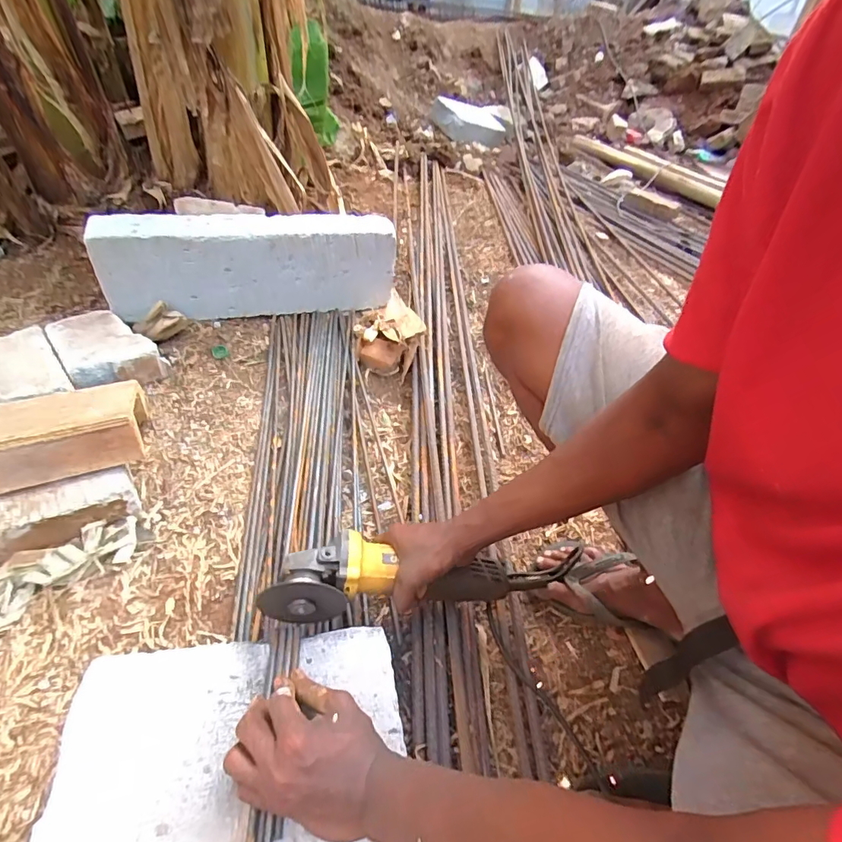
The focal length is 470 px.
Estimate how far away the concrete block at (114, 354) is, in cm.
92.3
